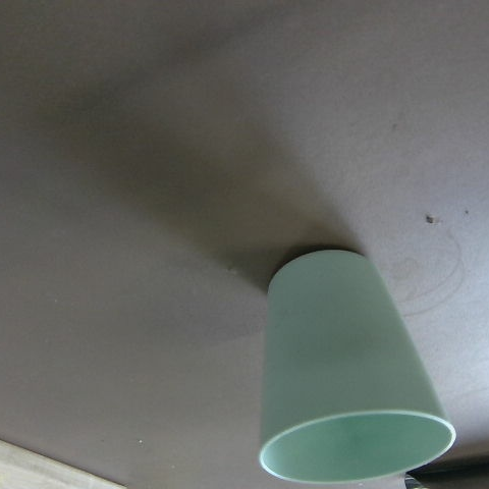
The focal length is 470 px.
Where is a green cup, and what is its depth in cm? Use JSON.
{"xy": [354, 413], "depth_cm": 15.6}
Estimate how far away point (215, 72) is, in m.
0.154
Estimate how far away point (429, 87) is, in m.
0.164
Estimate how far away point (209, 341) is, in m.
0.271
